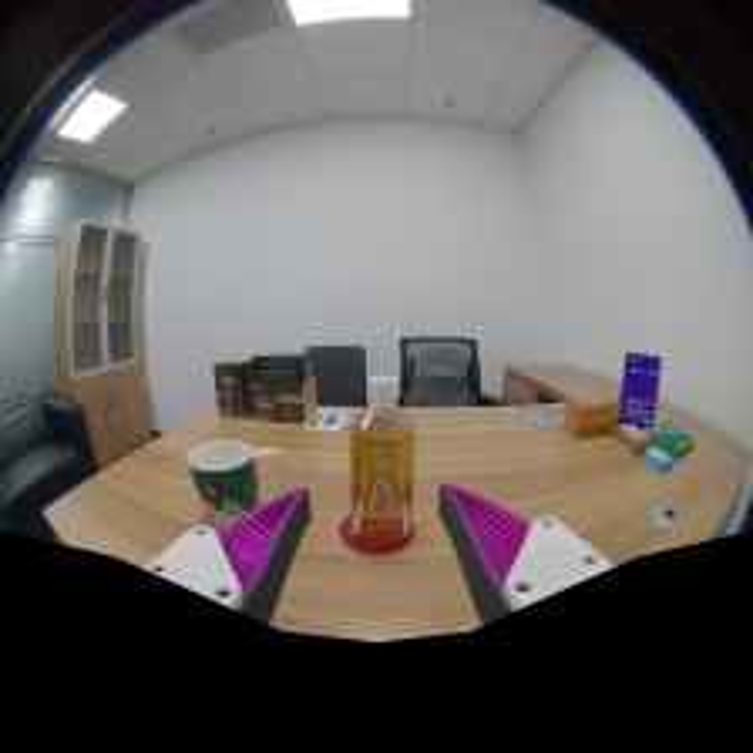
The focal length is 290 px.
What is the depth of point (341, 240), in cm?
168.7
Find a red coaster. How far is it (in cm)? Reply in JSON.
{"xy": [347, 529], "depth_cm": 31.5}
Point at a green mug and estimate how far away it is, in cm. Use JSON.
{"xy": [223, 472], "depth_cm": 26.8}
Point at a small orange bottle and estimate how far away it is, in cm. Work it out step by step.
Pixel: (381, 438)
Endpoints: (351, 465), (411, 465)
Span in pixels = 411 - 351 = 60 px
Actual span ~ 5.8 cm
Distance = focal length * actual span / span in pixels = 290 * 5.8 / 60 = 28.0 cm
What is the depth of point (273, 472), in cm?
45.5
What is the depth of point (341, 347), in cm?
162.0
